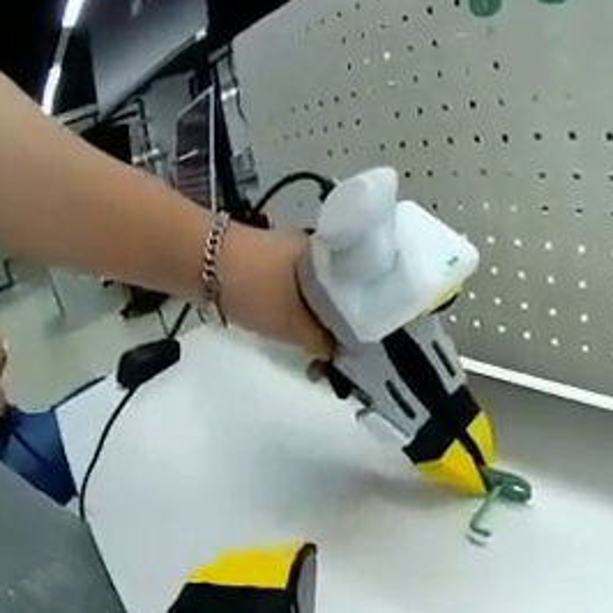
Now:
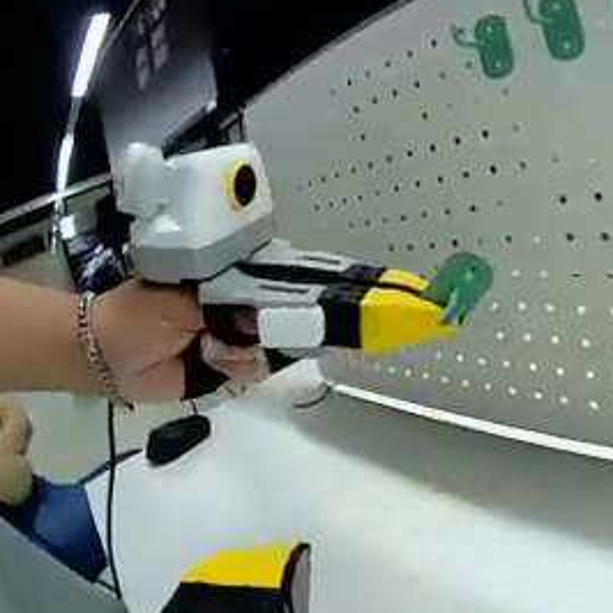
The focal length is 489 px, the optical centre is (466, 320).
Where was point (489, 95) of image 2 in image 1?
[474, 32]
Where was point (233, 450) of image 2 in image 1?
[203, 375]
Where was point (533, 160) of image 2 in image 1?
[512, 97]
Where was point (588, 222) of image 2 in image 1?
[561, 161]
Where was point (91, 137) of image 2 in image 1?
[78, 66]
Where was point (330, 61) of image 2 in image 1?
out of view
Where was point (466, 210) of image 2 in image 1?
[443, 142]
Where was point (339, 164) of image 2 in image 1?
[324, 94]
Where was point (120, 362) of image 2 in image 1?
moved
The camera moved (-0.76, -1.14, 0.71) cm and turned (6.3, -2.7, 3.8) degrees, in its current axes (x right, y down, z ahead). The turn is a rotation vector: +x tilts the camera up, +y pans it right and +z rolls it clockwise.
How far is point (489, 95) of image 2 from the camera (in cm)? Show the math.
In image 1: (474, 32)
Lens distortion: too large to triangulate
Depth: about 30.8 cm
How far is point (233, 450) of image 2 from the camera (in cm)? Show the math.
In image 1: (203, 375)
Lens distortion: too large to triangulate
Depth: about 51.3 cm
